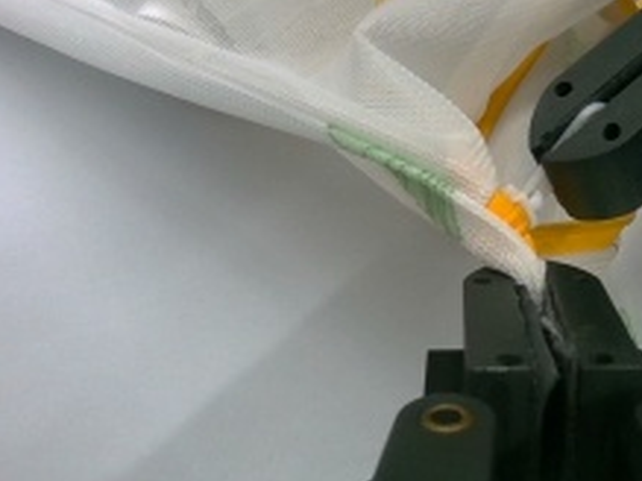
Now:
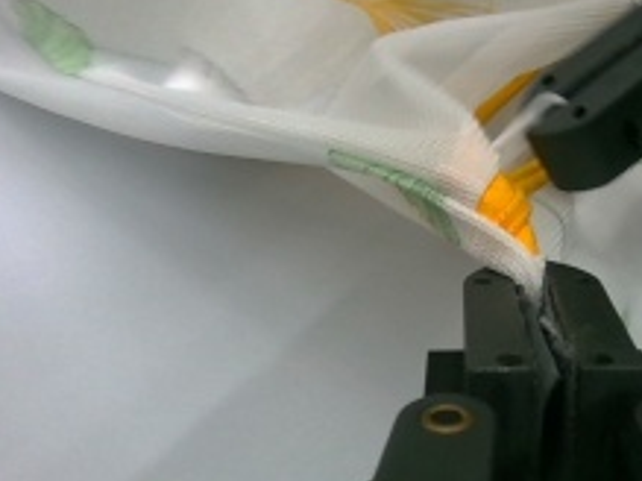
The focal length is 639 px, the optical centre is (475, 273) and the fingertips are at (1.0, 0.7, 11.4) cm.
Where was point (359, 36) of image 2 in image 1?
out of view
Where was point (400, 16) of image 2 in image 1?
out of view
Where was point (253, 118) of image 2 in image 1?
[245, 73]
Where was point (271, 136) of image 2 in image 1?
[265, 97]
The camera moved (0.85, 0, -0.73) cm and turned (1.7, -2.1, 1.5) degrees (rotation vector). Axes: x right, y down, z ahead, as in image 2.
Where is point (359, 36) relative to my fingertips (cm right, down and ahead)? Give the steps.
Same point in image 1: out of view, so can't triangulate
Depth by eye: about 19.5 cm
Right of the camera = (x - centre x) * depth / focal length = (359 - 475) * 19.5 / 639 = -3.5 cm
Down from the camera = (y - centre y) * depth / focal length = (36 - 273) * 19.5 / 639 = -7.2 cm
From the fingertips = (right, down, depth) - fingertips = (-3.5, -7.2, 19.5) - (1.0, 0.7, 11.4) = (-4.5, -7.9, 8.1) cm
Between the fingers? no
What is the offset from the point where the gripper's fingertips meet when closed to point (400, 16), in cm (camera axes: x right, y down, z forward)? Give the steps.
Same point in image 1: out of view, so can't triangulate
Depth by eye: about 20.0 cm
Right of the camera = (x - centre x) * depth / focal length = (400 - 475) * 20.0 / 639 = -2.3 cm
Down from the camera = (y - centre y) * depth / focal length = (16 - 273) * 20.0 / 639 = -8.0 cm
From the fingertips = (right, down, depth) - fingertips = (-2.3, -8.0, 20.0) - (1.0, 0.7, 11.4) = (-3.3, -8.7, 8.6) cm
Between the fingers? no
